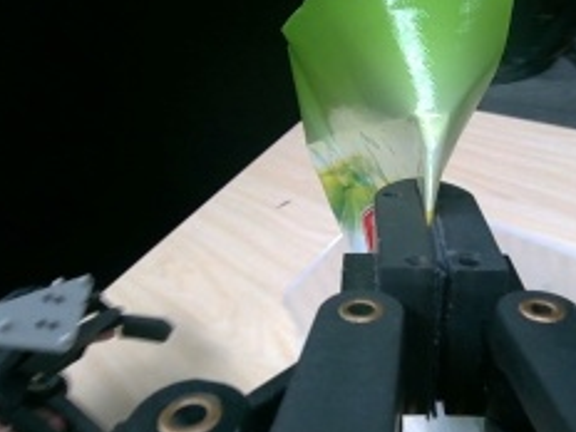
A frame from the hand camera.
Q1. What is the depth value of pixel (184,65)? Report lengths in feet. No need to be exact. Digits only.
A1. 4

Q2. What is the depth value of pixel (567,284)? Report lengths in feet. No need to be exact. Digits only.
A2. 1

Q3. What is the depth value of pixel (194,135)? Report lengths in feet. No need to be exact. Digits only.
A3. 4

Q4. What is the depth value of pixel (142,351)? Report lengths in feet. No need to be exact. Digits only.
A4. 2

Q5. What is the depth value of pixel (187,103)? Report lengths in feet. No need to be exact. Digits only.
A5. 4

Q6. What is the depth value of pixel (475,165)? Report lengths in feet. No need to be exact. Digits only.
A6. 2

